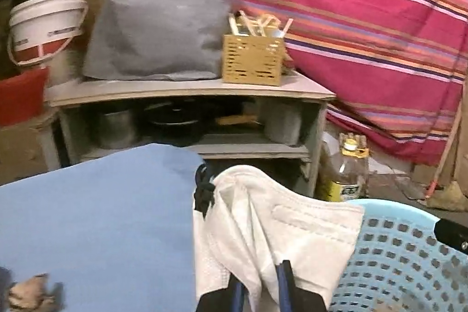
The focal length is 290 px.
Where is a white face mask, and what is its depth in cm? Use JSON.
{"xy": [282, 224], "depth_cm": 14.4}
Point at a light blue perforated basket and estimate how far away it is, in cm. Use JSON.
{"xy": [411, 260], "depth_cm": 37.3}
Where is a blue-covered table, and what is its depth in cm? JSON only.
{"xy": [72, 214], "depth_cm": 32.4}
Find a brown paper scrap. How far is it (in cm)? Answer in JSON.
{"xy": [31, 298], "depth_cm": 18.0}
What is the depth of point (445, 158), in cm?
130.9
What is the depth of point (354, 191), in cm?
111.9
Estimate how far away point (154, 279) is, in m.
0.255
